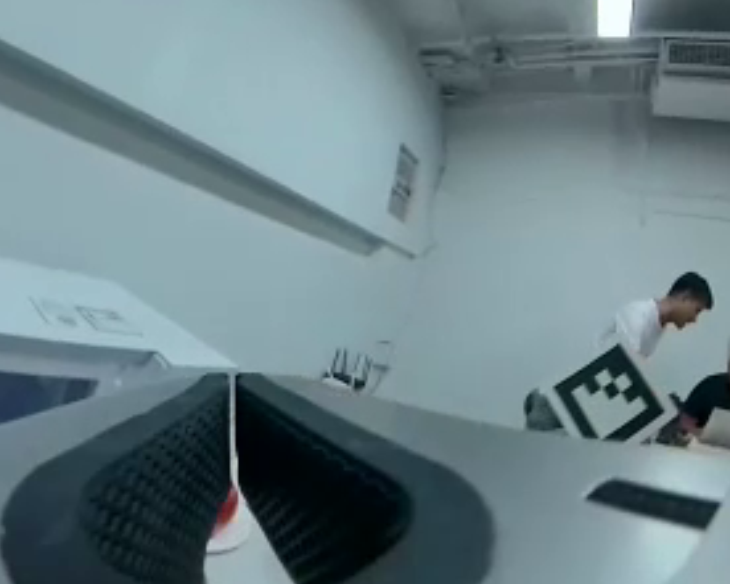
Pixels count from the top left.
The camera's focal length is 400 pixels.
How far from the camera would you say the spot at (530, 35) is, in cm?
268.0 cm.

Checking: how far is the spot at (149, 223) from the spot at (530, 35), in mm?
Approximately 2986 mm.

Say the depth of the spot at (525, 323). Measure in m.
That's 3.440 m.

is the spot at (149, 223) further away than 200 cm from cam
no

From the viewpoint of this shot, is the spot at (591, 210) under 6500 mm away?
yes

